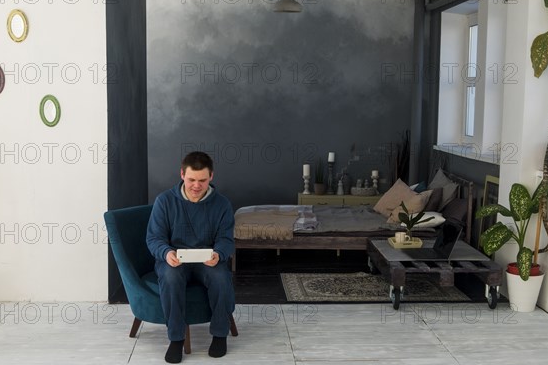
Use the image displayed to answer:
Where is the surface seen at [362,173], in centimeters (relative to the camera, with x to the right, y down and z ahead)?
(113, -12, 1014)

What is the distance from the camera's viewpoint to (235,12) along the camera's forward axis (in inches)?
390

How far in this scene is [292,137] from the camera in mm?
10107

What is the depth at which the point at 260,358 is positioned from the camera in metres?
4.91

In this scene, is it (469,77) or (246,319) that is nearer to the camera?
(246,319)

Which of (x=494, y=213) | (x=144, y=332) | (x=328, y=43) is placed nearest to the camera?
(x=144, y=332)

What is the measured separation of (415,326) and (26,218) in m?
2.97

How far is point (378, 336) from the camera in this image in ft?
17.5

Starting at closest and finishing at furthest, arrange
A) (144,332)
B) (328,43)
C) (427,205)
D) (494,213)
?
(144,332), (494,213), (427,205), (328,43)

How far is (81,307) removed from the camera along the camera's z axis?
5917mm

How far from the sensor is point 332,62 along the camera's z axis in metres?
9.95

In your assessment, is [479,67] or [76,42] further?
[479,67]

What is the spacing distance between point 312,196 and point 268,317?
406cm

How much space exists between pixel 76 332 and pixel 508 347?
2.87 m

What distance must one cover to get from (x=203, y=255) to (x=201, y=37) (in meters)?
5.68

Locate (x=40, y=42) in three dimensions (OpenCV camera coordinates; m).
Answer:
(-1.71, -1.02, 5.79)

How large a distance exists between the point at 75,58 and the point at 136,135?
1.24m

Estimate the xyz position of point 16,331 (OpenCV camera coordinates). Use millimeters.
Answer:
(-1747, 1011, 5384)

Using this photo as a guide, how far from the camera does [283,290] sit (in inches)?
258

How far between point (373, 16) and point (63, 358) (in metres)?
6.48

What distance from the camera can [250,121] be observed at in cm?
1007

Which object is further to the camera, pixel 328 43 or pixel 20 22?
pixel 328 43

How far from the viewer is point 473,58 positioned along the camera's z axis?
867 centimetres
